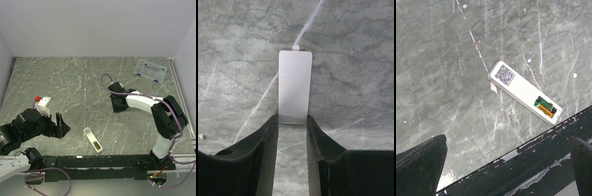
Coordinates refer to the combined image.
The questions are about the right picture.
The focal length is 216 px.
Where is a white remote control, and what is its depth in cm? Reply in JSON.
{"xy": [520, 90], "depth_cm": 36.8}
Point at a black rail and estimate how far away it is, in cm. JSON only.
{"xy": [555, 149], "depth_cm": 41.8}
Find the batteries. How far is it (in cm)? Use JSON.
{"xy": [545, 106], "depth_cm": 38.8}
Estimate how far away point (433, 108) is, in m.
0.33
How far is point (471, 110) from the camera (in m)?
0.35
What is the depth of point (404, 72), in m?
0.32
